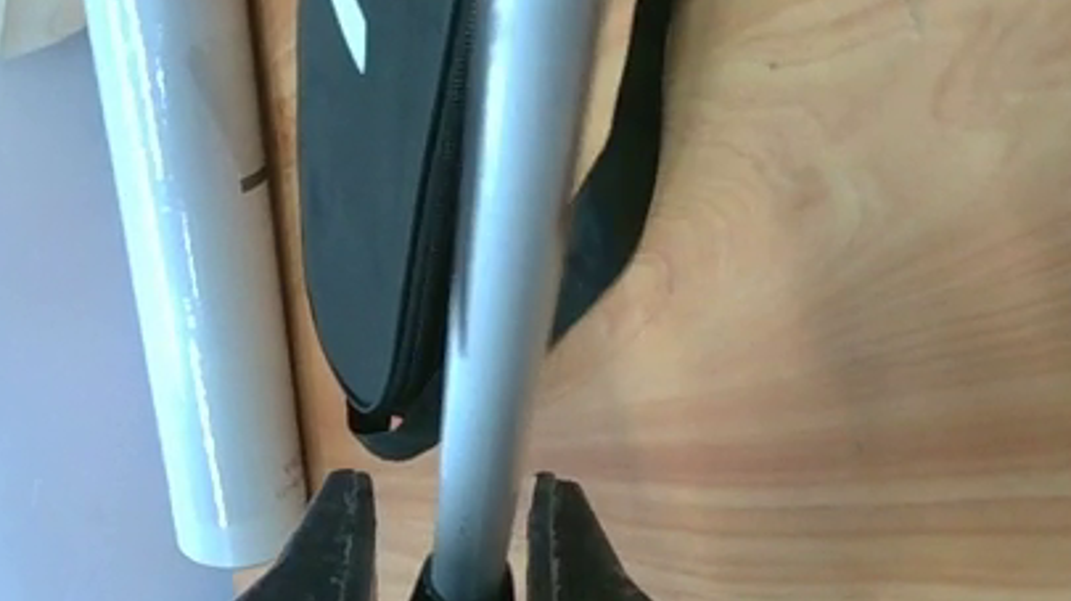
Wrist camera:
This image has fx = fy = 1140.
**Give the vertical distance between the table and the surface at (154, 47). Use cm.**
~4.6cm

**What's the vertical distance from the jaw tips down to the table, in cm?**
~8.6cm

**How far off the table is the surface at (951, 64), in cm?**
~0.0cm

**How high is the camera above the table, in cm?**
~13.2cm

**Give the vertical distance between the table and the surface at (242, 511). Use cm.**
~4.0cm

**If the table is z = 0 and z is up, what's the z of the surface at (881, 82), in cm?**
~0.0cm

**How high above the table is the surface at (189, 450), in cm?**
~5.7cm

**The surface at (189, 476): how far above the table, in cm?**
~5.9cm

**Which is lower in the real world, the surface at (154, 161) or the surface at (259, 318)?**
the surface at (259, 318)

